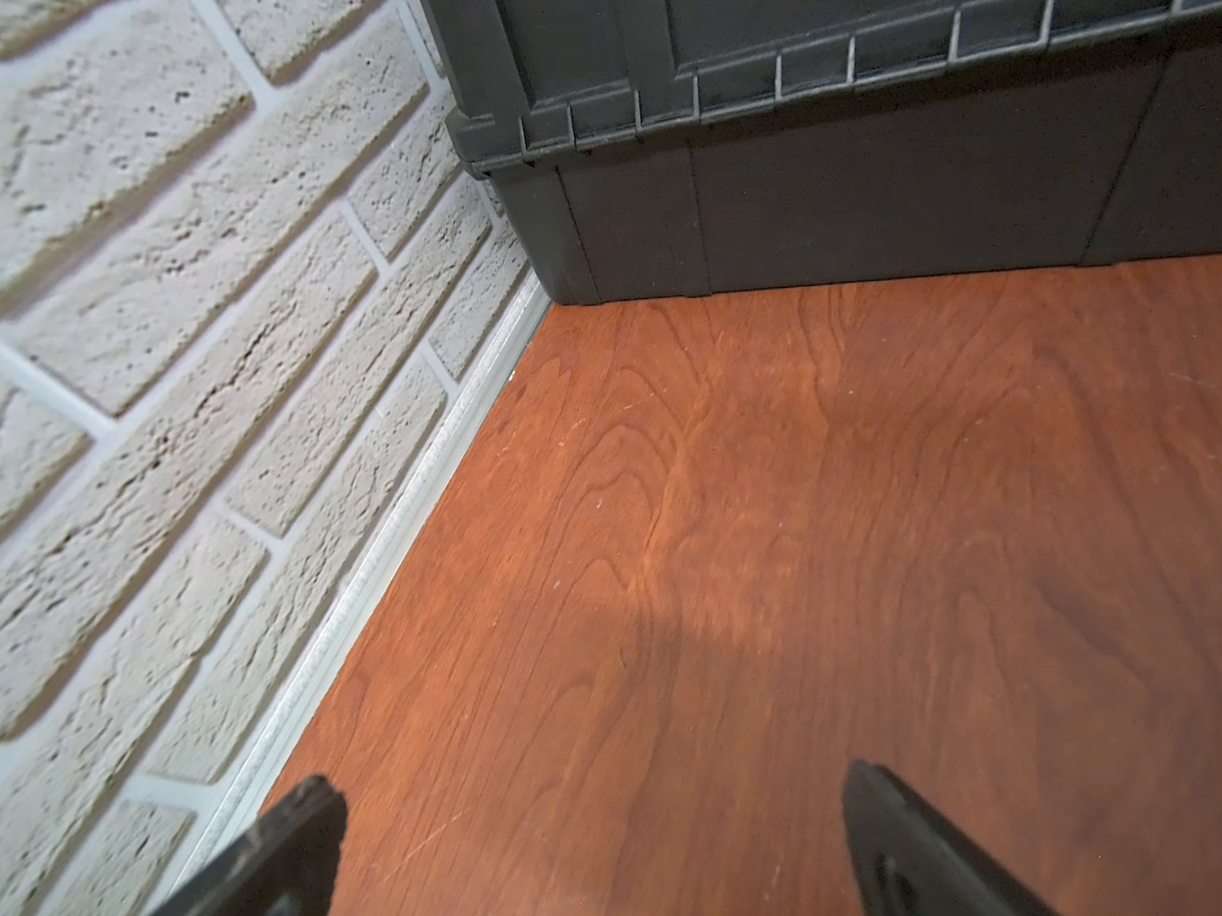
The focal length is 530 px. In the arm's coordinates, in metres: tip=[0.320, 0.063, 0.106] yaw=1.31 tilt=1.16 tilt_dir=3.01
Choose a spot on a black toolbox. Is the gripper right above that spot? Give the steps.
Black toolbox: pixel (879, 163)
Where the gripper would land: (693, 848)
Error right in the image ≈ 0.119 m
Error up in the image ≈ 0.225 m
Image right, in the arm's axes = (cos(yaw), sin(yaw)) = (cos(1.31), sin(1.31)) = (0.258, 0.966)
Image up, in the arm's axes = (-sin(yaw), cos(yaw)) = (-0.966, 0.258)
Move = error right * image right + error up * image up = 0.119 * (0.258, 0.966) + 0.225 * (-0.966, 0.258) = (-0.187, 0.173) m
Goal = tip + move = (0.320, 0.063) + (-0.187, 0.173) = (0.133, 0.236) m
Length of the move = sqrt((-0.187)^2 + 0.173^2) = 0.255 m
Lined up (within 0.02 m)? 0.255 >= 0.02, so no
